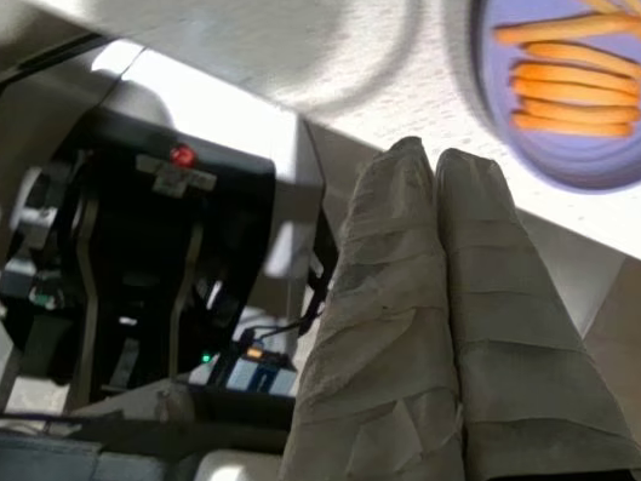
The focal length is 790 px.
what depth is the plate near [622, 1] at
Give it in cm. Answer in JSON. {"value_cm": 42.8}
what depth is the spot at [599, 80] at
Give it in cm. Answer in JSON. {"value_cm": 43.7}
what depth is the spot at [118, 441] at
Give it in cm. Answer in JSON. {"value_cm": 47.9}
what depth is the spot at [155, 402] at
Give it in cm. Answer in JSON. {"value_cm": 62.0}
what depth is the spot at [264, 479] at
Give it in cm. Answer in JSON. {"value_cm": 51.2}
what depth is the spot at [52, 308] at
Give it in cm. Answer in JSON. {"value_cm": 112.6}
